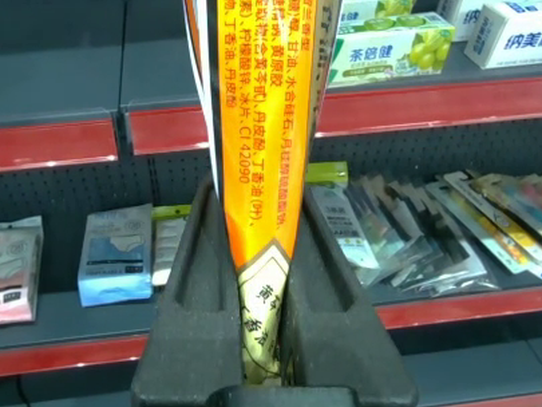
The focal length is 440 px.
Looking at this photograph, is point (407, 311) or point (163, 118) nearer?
point (163, 118)

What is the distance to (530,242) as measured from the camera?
2.810 ft

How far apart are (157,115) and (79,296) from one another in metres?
0.45

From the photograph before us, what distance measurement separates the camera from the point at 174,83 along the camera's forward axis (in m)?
0.43

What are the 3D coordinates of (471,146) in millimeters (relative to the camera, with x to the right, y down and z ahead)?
(397, -115, 955)

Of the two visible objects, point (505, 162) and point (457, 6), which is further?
point (505, 162)

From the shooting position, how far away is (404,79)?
45.4 centimetres

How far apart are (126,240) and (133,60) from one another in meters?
0.37

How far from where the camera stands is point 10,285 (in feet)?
2.22

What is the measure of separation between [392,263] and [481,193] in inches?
10.09

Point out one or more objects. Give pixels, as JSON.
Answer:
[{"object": "orange toothpaste box", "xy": [261, 115]}]

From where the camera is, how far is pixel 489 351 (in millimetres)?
1156

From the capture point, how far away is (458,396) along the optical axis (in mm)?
1072

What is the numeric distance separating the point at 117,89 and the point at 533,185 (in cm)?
86.5

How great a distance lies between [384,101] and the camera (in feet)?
1.48

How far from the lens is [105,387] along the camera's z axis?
97.3cm

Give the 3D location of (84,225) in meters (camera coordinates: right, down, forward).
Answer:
(-0.361, 0.043, 0.817)

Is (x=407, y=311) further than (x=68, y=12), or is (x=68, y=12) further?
(x=407, y=311)
